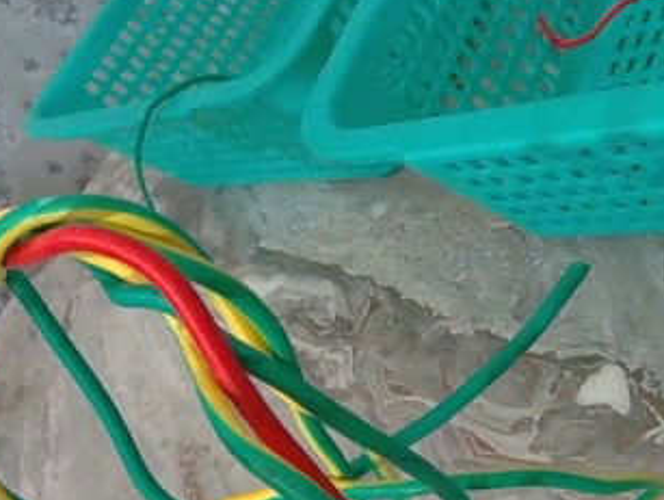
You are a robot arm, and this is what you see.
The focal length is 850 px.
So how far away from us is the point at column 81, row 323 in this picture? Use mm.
about 577 mm
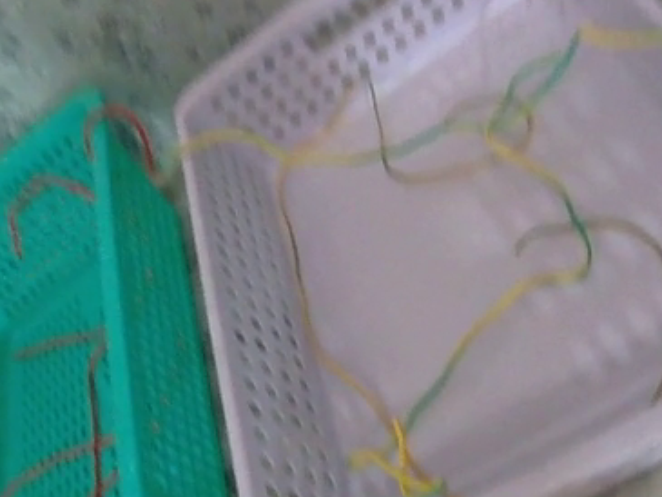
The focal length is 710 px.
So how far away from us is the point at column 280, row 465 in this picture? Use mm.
about 328 mm
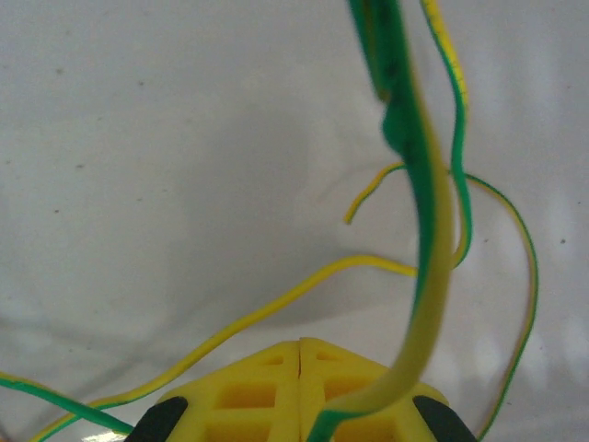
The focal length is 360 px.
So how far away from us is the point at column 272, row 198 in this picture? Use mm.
about 97 mm
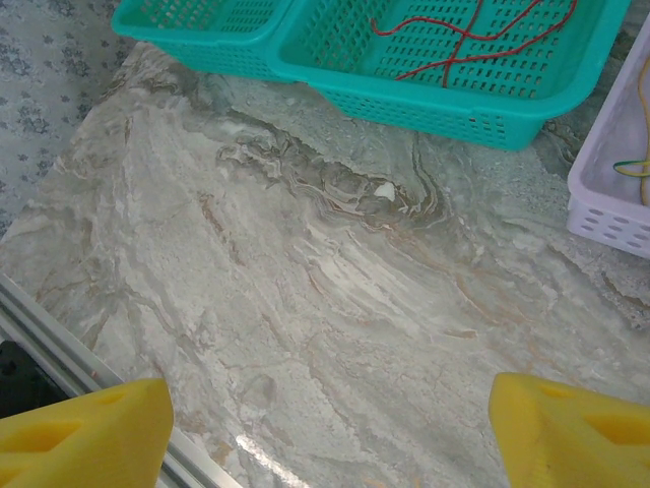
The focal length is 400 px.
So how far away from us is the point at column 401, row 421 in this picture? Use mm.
about 306 mm
